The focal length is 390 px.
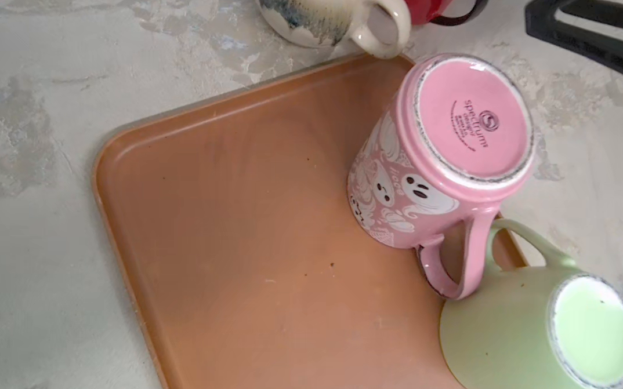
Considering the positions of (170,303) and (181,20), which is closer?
(170,303)

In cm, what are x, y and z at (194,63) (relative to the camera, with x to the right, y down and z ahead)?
(-9.0, -9.7, 32.5)

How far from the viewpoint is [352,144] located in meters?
0.319

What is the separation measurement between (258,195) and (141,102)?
108 mm

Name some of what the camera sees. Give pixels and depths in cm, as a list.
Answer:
- pink ghost-print mug [469, 124]: 20.7 cm

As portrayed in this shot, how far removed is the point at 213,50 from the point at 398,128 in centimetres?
19.4

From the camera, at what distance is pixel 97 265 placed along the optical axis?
0.271 meters

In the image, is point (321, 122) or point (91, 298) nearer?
point (91, 298)

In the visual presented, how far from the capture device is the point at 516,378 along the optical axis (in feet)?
0.694

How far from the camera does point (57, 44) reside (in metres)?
0.314

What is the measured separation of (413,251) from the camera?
0.298m

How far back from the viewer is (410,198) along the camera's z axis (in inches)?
8.66

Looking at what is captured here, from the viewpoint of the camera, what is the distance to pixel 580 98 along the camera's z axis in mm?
377

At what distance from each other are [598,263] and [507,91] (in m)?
0.216

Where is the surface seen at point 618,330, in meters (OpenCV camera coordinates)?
(0.167, 0.069, 0.191)

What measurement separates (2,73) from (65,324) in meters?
0.172

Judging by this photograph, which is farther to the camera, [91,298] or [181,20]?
[181,20]

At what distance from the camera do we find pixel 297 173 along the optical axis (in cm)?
30.4
